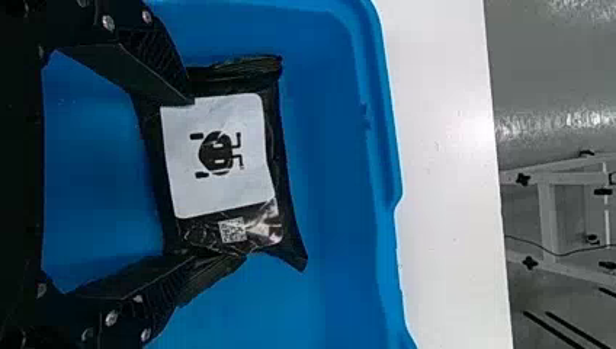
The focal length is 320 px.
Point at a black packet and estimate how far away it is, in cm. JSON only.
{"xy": [243, 229], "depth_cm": 18.6}
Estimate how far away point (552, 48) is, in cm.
164.0
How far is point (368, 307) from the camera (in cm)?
18.9
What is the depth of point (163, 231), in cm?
18.5
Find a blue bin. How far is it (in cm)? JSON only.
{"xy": [330, 307], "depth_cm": 22.3}
